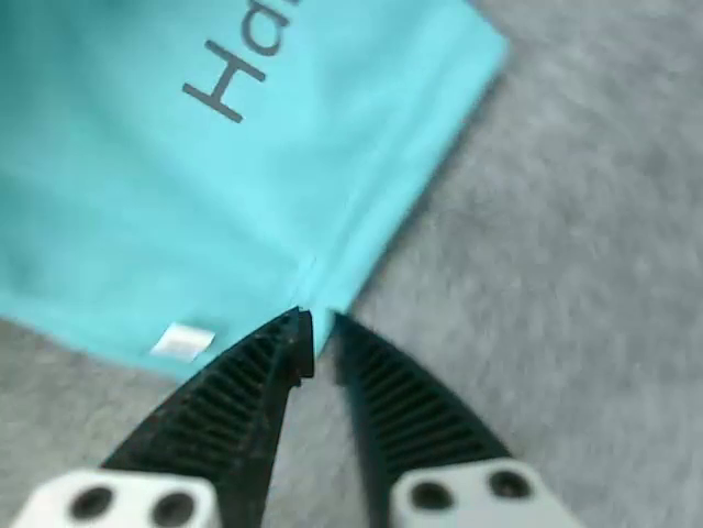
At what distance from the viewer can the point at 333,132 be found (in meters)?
0.17

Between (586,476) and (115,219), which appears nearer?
(115,219)

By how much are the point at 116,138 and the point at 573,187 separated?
162 mm

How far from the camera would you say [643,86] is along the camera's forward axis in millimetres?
176

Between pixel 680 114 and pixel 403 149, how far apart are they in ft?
0.34

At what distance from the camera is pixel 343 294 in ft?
0.58

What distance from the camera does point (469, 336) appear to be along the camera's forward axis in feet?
0.66

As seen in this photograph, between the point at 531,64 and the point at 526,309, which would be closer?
the point at 531,64

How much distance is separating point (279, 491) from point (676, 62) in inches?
8.98

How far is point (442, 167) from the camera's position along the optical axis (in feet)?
0.58

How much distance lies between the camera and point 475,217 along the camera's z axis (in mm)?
185

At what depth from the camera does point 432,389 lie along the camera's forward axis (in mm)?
100

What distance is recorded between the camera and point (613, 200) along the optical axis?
188 mm

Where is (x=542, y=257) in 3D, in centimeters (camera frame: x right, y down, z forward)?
(7.6, 0.0, 19.3)

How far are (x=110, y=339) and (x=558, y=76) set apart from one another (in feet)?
0.61

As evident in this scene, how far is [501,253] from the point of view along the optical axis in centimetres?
19.1

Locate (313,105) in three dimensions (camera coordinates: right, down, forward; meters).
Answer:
(-0.011, -0.051, 0.167)

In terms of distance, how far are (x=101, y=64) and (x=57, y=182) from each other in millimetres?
42

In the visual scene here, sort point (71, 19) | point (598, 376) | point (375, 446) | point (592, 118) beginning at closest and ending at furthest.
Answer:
point (375, 446) → point (71, 19) → point (592, 118) → point (598, 376)

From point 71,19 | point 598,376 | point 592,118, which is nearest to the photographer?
point 71,19

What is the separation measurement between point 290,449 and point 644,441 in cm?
15.9

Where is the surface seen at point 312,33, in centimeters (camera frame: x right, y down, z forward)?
(-1.0, -7.1, 16.0)

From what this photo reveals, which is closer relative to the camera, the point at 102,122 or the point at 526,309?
the point at 102,122
